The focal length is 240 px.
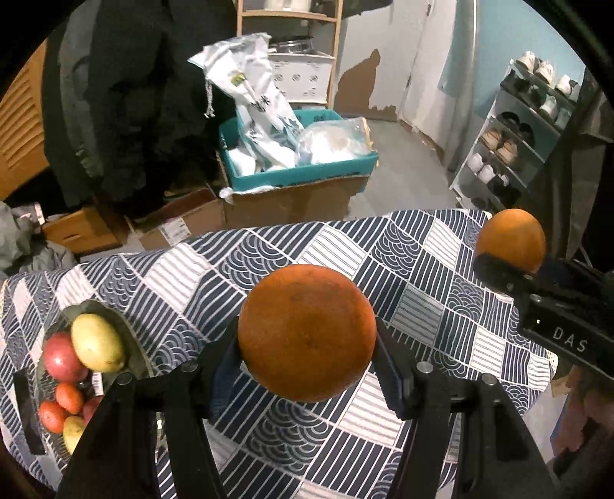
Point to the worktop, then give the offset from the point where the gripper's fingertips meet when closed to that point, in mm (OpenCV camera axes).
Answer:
(192,268), offset (-138, -22, 133)

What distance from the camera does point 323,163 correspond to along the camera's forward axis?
46.4 cm

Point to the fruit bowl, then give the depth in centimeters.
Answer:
[127, 333], 20.0 centimeters

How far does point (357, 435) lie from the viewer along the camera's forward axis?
0.647 feet

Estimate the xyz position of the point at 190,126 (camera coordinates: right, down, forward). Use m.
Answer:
(-0.260, -0.300, 0.429)

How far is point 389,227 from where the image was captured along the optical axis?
13.35 inches

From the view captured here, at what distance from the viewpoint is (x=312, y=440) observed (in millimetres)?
189

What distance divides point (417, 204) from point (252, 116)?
0.87m

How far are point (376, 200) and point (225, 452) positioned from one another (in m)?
1.00

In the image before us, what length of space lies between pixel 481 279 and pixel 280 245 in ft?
0.77

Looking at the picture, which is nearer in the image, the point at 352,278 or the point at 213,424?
the point at 213,424

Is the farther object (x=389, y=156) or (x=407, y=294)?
(x=389, y=156)

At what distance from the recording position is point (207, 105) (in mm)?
399

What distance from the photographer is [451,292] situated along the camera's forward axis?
318 mm

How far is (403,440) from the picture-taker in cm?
18.9

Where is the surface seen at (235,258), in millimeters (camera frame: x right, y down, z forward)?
(-86, 0, 285)

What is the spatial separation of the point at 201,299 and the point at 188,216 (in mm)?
446

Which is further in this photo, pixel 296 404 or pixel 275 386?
pixel 296 404

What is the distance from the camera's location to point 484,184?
0.88 m
